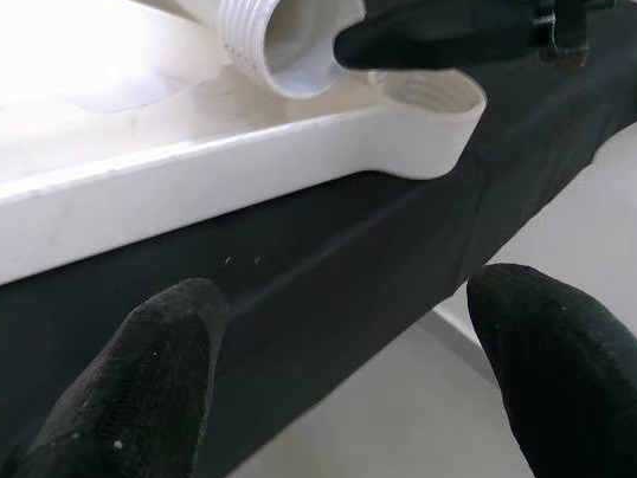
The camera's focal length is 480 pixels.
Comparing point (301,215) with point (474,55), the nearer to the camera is point (474,55).
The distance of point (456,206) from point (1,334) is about 22 cm.
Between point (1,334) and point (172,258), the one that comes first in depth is point (1,334).
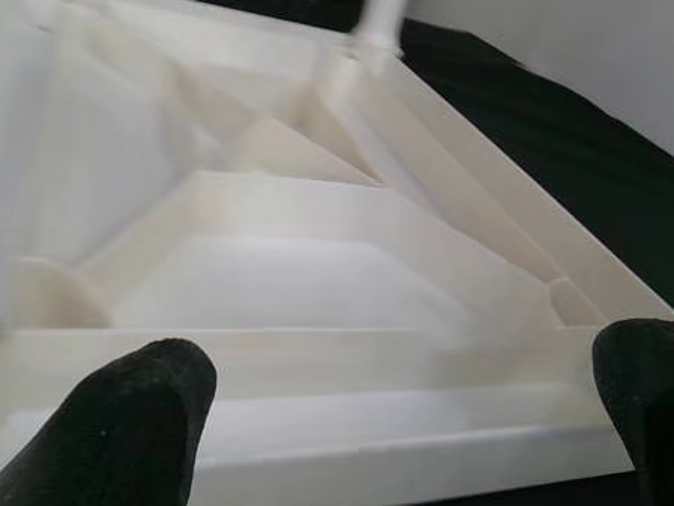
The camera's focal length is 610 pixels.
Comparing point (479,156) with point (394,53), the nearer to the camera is point (479,156).
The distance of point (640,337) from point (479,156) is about 24 cm.
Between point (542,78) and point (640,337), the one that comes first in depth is point (640,337).
